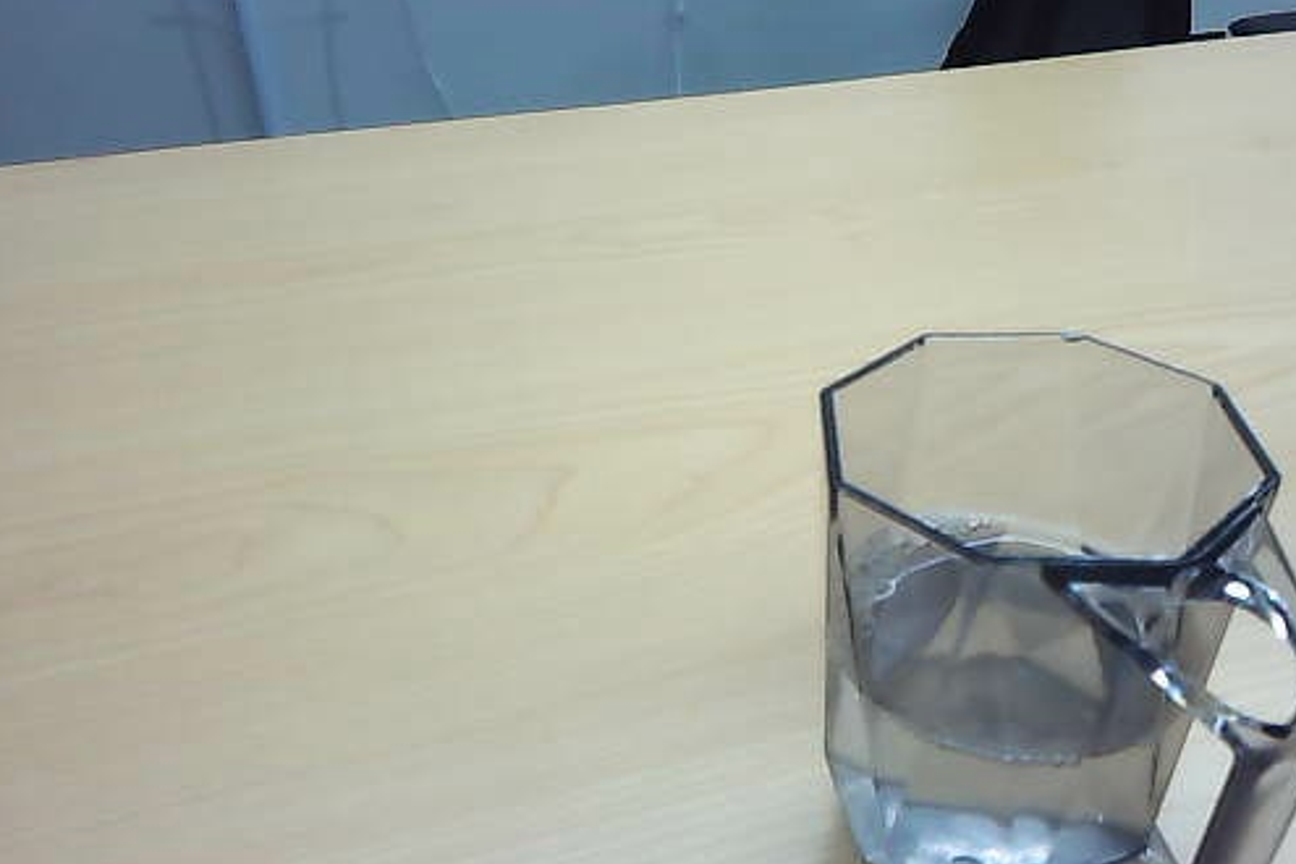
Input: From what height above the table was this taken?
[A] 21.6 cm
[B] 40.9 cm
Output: A
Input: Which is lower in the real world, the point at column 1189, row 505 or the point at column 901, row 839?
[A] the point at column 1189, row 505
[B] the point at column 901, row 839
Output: B
